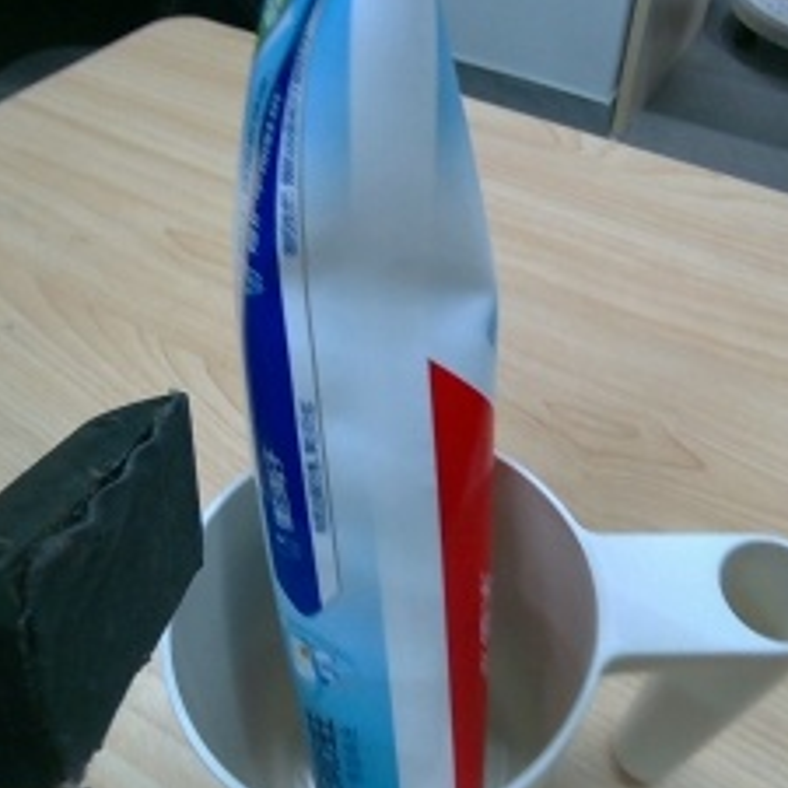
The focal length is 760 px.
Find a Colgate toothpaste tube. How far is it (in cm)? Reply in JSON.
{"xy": [362, 239], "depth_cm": 10.6}
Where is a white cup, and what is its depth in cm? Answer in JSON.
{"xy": [698, 607], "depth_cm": 12.9}
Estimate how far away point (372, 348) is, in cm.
11.4
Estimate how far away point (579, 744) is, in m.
0.207
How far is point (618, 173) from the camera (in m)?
0.391
